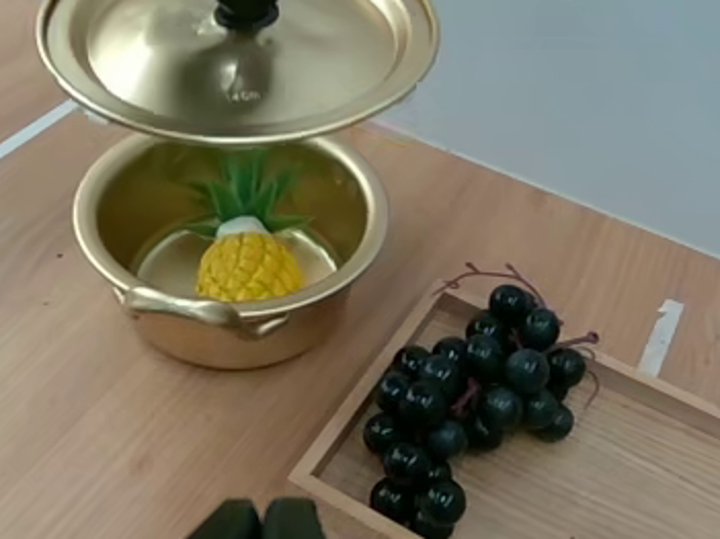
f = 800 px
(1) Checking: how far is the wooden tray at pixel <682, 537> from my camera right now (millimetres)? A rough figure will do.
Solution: about 374 mm
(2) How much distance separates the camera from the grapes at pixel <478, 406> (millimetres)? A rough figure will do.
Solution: about 375 mm
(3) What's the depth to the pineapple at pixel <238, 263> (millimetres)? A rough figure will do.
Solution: about 417 mm
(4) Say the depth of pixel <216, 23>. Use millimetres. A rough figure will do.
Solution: about 350 mm
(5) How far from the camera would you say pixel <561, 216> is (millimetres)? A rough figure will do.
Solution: about 554 mm
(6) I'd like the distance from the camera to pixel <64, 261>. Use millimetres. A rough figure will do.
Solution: about 485 mm
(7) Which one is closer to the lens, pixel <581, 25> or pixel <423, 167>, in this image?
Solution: pixel <581, 25>
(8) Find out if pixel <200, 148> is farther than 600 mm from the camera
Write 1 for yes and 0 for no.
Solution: 0
